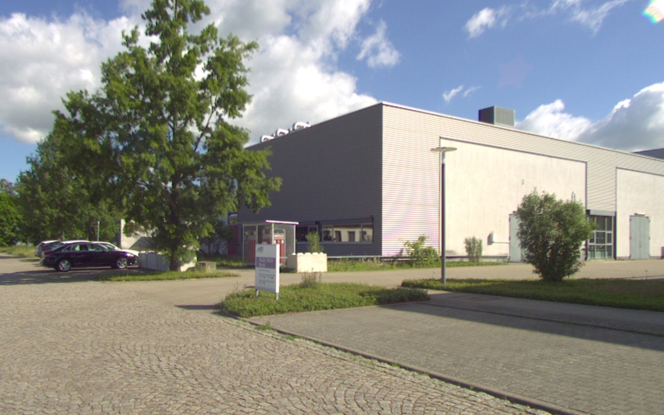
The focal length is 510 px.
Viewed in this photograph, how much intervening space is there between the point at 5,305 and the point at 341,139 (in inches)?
887

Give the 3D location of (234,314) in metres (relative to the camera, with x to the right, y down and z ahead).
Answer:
(-1.86, 1.98, 9.52)

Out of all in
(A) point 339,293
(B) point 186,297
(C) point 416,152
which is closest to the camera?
(A) point 339,293

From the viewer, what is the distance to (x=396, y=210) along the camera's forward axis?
2867cm

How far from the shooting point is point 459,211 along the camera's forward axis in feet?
105

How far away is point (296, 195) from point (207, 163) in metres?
15.7

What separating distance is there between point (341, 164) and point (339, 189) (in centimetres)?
148

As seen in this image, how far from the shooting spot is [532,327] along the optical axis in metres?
8.32

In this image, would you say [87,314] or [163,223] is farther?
[163,223]

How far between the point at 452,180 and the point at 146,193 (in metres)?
19.8

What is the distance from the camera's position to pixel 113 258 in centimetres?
2553

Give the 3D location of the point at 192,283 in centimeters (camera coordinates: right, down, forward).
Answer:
(-456, 241, 1630)

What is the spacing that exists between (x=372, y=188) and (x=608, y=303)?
1811 centimetres

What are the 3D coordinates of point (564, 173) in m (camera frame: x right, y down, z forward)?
(16.62, -2.30, 39.34)

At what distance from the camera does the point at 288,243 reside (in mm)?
25122

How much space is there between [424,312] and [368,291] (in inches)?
86.6

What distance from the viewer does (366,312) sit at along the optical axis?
9.82 meters

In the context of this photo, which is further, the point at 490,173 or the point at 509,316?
the point at 490,173

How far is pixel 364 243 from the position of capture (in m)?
28.9

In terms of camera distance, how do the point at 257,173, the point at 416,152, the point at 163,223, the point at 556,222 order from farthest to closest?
the point at 416,152 → the point at 257,173 → the point at 163,223 → the point at 556,222

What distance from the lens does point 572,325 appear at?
8.35 m

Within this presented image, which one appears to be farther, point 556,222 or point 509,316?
point 556,222

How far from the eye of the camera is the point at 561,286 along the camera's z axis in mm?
13600
